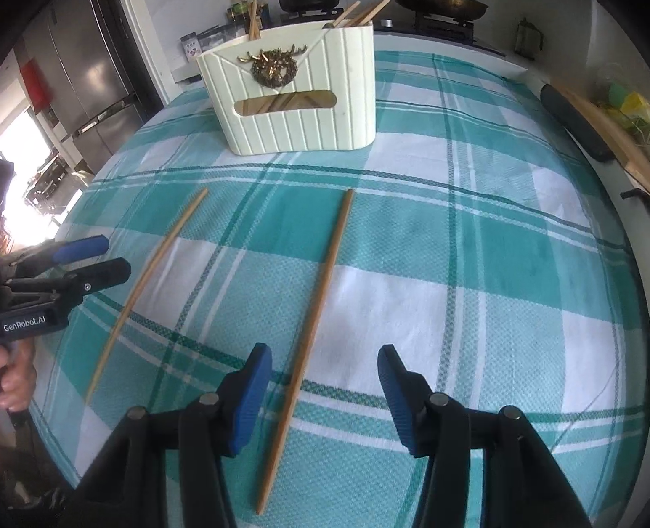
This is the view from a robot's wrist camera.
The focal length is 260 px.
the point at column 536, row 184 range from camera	0.191 metres
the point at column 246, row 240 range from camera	0.189 metres
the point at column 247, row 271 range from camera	0.174 metres
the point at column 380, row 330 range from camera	0.142 metres
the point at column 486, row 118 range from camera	0.261 metres
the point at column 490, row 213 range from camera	0.178 metres
